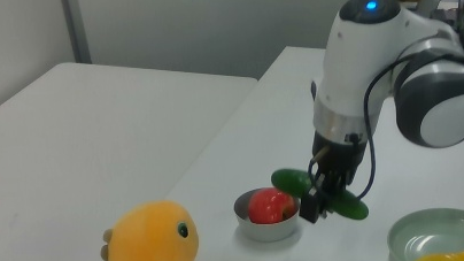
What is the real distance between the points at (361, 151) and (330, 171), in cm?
5.2
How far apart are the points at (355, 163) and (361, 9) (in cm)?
22.4
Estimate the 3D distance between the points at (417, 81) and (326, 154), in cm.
18.8
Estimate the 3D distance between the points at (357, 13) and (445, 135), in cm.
17.7
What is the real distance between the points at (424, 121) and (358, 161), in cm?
18.3
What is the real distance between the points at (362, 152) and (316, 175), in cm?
7.3
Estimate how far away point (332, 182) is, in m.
1.017
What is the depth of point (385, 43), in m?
0.831
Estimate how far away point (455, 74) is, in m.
0.803
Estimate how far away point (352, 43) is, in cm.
83.3
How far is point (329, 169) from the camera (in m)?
0.984
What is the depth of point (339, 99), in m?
0.894
